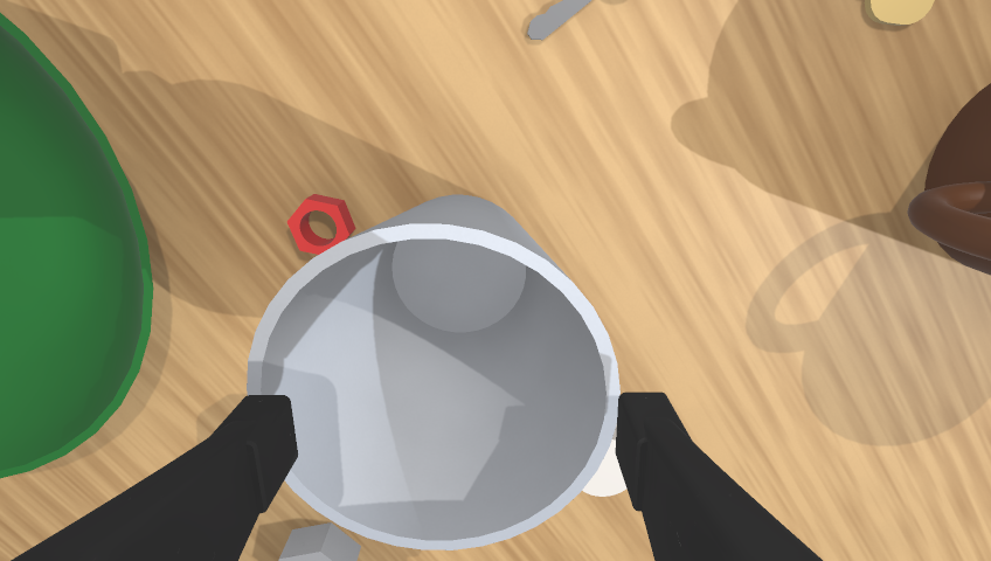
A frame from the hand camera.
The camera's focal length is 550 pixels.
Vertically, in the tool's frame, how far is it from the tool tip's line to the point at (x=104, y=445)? Down: 3.1 inches.
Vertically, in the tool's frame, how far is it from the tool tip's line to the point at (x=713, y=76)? Up: 2.8 inches.
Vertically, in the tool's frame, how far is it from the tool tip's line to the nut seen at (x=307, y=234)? Up: 0.7 inches.
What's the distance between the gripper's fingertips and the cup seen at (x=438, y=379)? ~3.1 inches.
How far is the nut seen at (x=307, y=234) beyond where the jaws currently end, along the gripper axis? ~3.9 inches.
